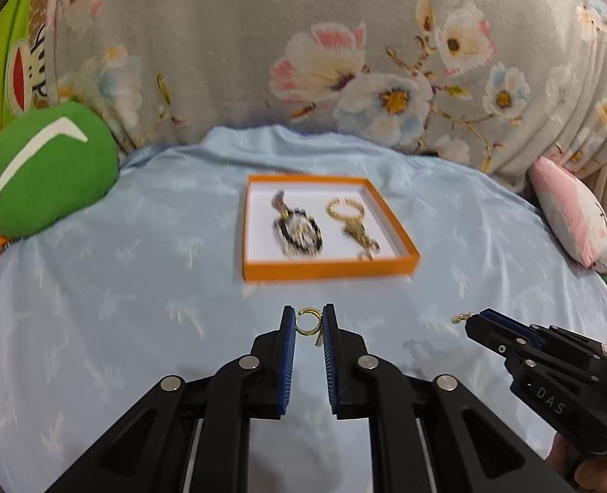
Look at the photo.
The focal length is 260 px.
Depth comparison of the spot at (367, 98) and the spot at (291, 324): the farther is the spot at (367, 98).
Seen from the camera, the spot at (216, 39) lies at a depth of 33.7 cm.
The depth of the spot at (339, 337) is 9.2 cm.
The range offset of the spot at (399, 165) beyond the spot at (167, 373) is 29.1 cm.
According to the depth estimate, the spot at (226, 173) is 44.3 cm from the camera.
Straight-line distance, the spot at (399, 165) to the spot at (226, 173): 33.3 cm.
